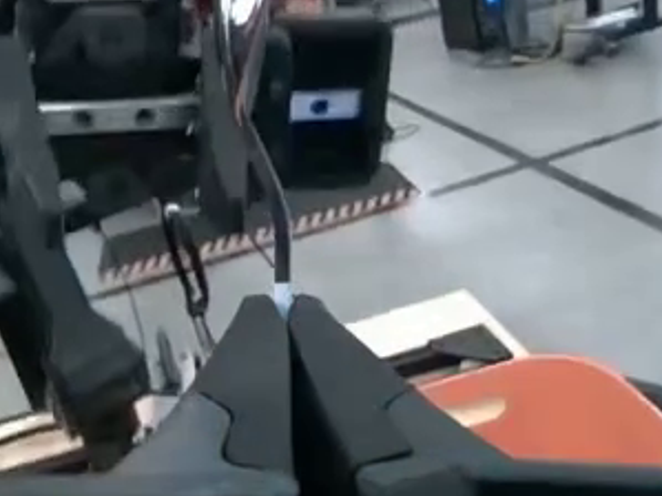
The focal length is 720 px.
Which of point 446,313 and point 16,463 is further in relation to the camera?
point 446,313

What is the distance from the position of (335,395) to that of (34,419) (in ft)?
2.558

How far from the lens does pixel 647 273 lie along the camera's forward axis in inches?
95.33

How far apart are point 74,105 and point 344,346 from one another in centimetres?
16.8

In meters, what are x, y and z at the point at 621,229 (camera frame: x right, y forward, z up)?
(0.984, 2.683, 0.070)

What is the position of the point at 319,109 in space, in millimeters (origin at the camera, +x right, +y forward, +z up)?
(-4, 243, 47)

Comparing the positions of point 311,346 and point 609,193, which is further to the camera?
point 609,193

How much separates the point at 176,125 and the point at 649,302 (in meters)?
2.269

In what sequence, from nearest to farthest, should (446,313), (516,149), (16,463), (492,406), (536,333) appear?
1. (492,406)
2. (16,463)
3. (446,313)
4. (536,333)
5. (516,149)

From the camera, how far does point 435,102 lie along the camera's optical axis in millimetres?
4378

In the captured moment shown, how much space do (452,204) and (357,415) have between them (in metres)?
3.102

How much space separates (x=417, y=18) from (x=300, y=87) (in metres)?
5.748

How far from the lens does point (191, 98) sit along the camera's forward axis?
23.2 centimetres

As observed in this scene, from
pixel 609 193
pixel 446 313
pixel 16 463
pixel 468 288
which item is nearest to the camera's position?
pixel 16 463

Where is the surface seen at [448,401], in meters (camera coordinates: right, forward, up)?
(0.083, 0.553, -0.112)

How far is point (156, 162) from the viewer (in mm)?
242

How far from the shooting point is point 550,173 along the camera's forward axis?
319.9 cm

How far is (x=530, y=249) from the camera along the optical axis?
2678 millimetres

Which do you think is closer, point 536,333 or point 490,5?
point 536,333

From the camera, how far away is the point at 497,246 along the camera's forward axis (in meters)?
2.737

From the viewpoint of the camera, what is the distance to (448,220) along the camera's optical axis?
3.012m

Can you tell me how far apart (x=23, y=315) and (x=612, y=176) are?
2600mm

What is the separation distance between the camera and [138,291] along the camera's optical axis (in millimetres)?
2752
